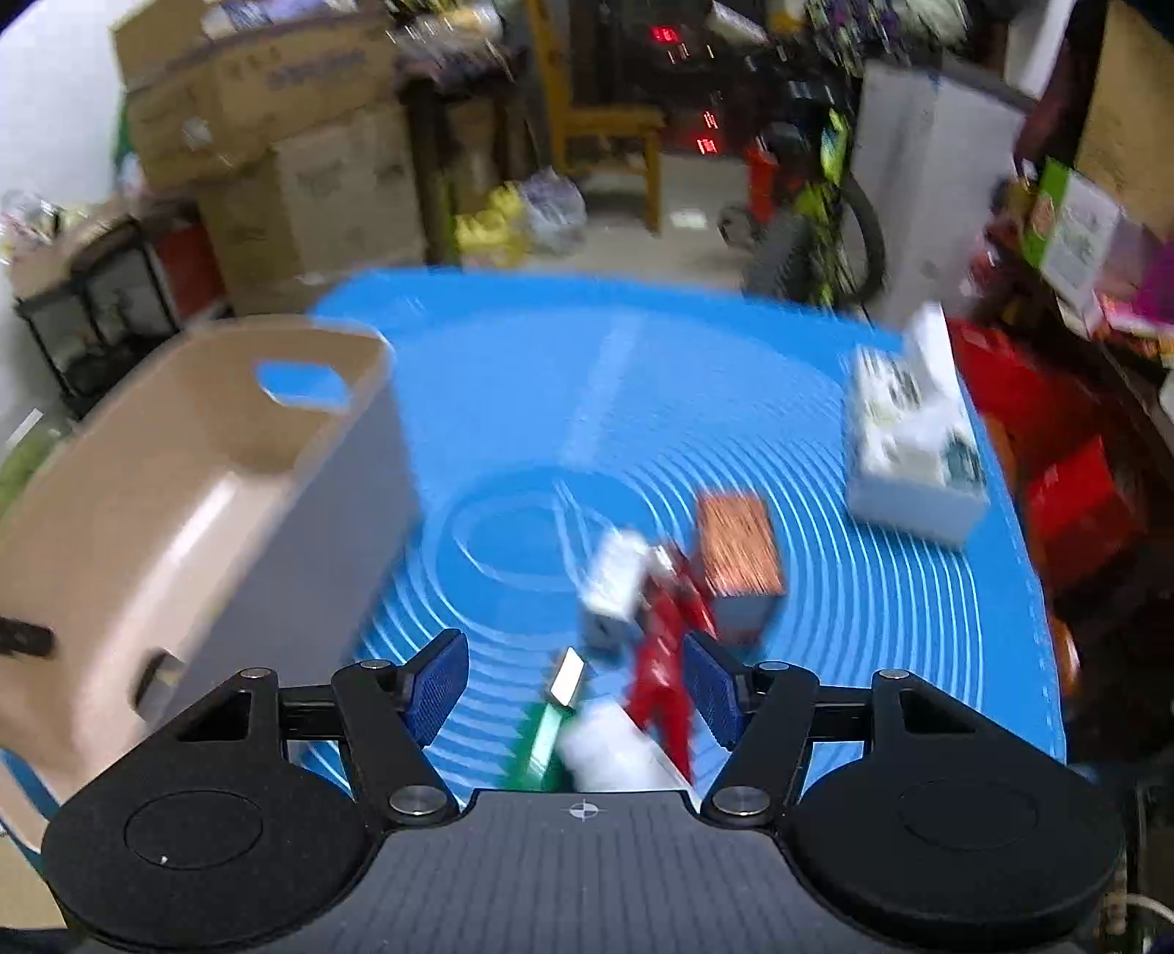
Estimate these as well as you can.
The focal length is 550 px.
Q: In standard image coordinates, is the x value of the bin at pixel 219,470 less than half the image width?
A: yes
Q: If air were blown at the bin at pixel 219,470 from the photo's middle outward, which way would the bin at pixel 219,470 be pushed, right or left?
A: left
